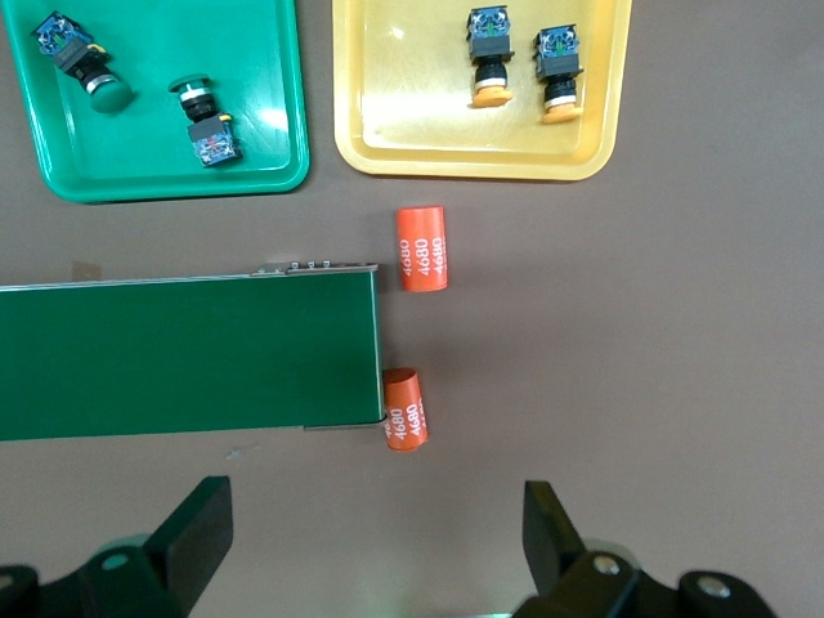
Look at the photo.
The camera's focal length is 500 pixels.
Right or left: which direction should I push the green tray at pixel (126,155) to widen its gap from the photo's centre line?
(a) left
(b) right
(a)
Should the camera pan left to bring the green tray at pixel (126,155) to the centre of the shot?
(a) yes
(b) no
(a)
